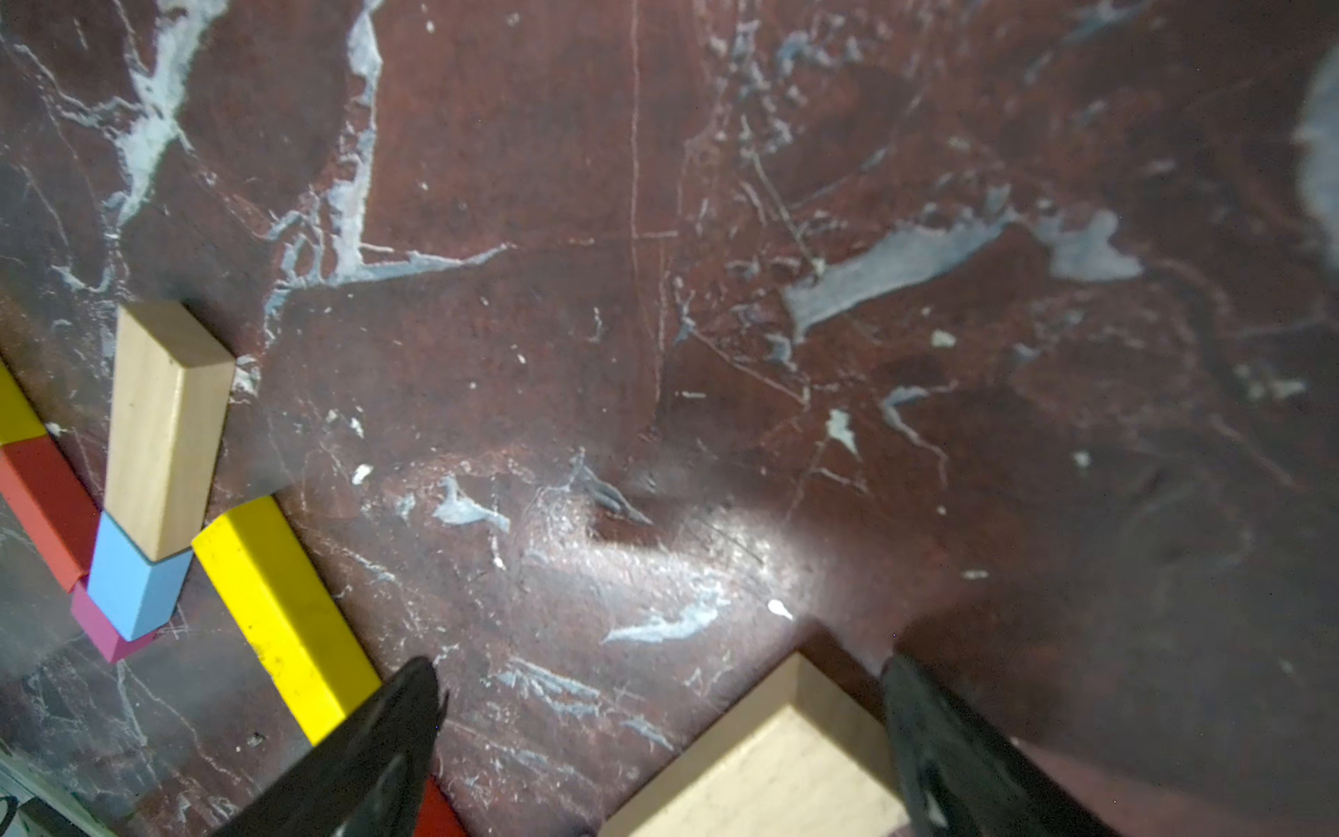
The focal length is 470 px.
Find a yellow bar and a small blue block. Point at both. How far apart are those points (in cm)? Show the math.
Yellow bar: pixel (248, 550), depth ≈ 14.9 cm
Small blue block: pixel (132, 585), depth ≈ 18.4 cm
Difference in the image plane ≈ 8.0 cm
Depth difference = 18.4 − 14.9 = 3.5 cm
Total distance = √(difference in the image plane² + depth difference²) = √(8.0² + 3.5²) = 8.7 cm
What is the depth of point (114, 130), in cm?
14.3
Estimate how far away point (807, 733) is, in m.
0.093
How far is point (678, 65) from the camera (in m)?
0.083
